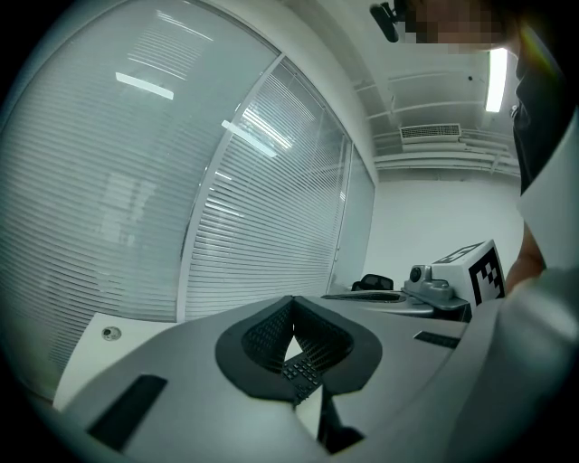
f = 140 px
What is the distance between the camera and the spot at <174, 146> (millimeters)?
Looks like 323 mm.
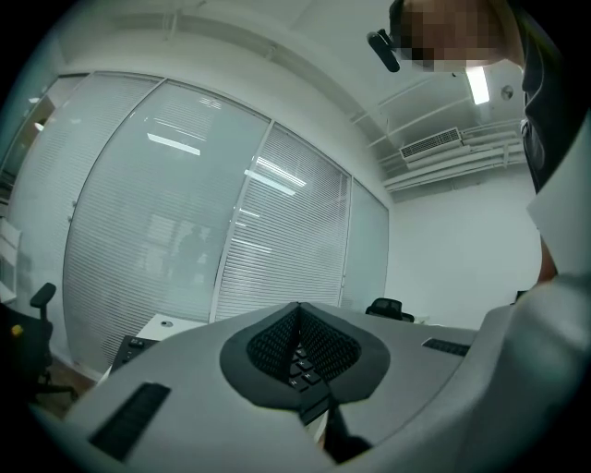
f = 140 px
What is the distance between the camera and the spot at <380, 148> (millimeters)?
Looks like 1908 mm.
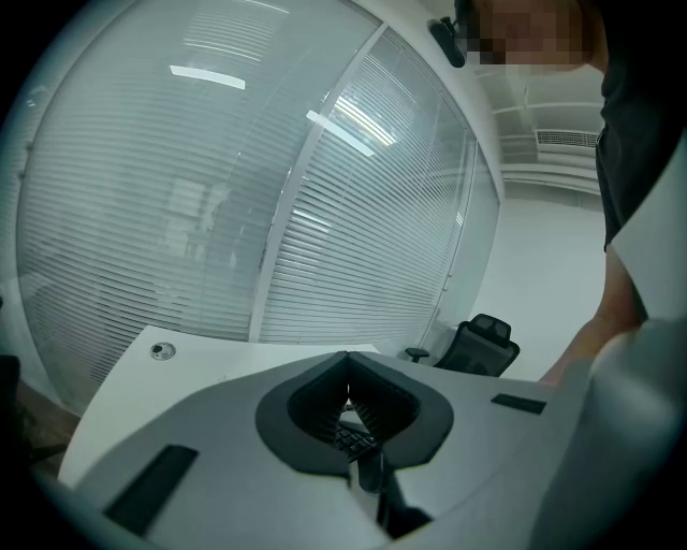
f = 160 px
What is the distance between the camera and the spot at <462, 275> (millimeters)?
Looks like 1075 mm.
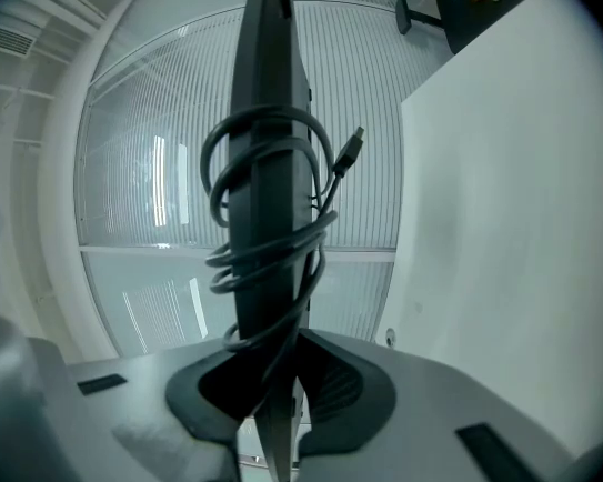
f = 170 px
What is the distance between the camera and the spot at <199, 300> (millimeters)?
Looks like 535 mm.
